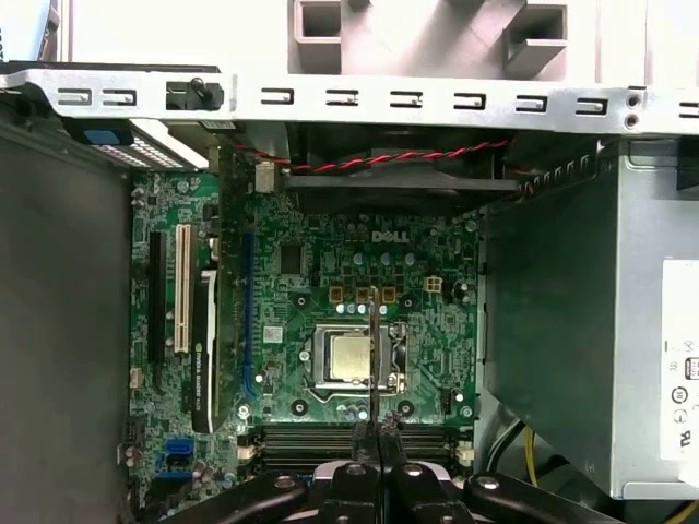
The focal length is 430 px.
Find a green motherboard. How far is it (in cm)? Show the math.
Position in the image: (297, 275)
Endpoints: (131, 333), (474, 348)
Apparent size = √((474 − 131)² + (348 − 333)²) = 343 px
Actual size ≈ 24.3 cm
Distance = focal length × actual size / apparent size = 430 × 24.3 / 343 = 30.5 cm
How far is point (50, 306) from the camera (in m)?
0.23
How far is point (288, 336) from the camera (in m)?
0.30
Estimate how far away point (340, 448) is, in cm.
30.2
